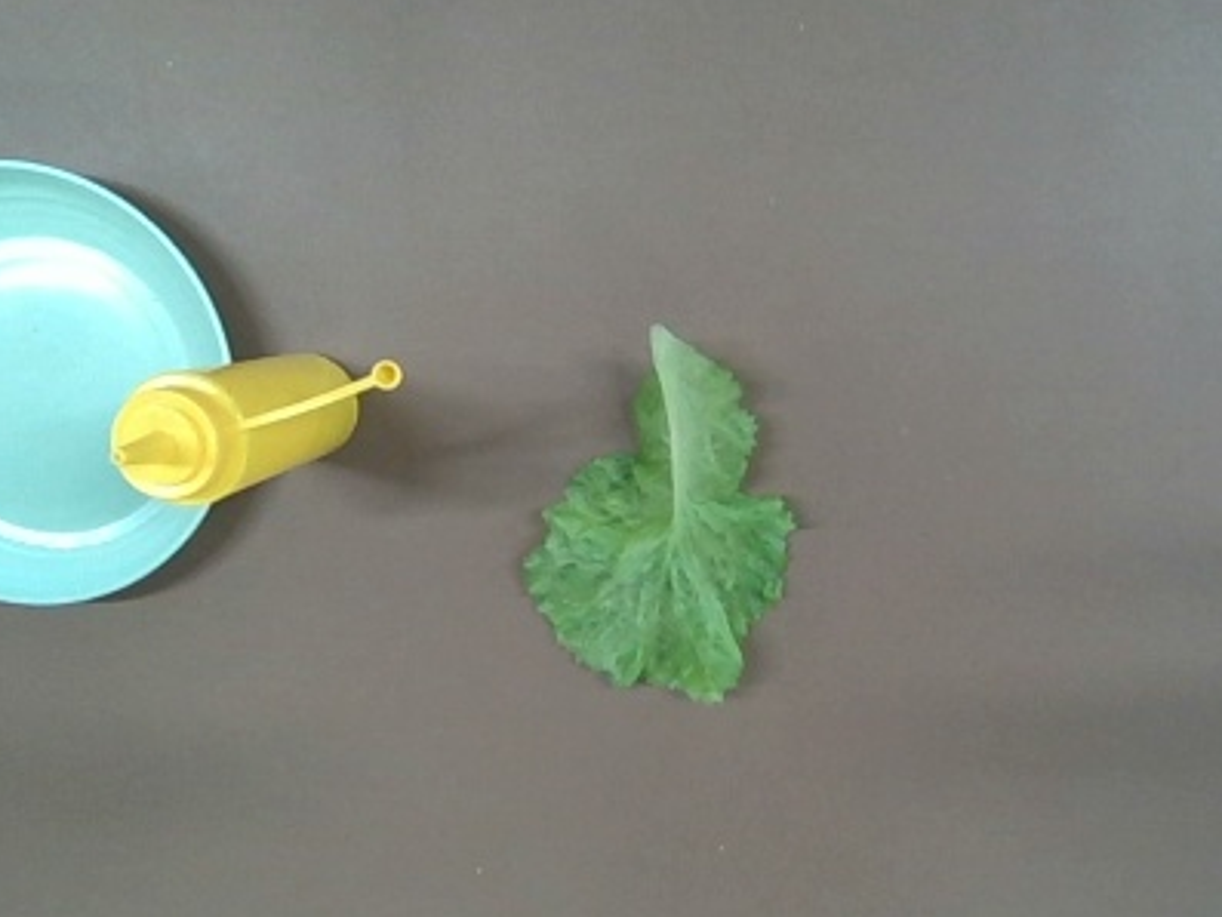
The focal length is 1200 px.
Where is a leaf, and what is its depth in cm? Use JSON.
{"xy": [657, 567], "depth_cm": 54.9}
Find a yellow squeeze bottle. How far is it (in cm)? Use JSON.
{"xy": [198, 435], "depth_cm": 40.2}
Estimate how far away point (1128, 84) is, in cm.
50.8
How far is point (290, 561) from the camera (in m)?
0.569
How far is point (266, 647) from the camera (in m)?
0.578
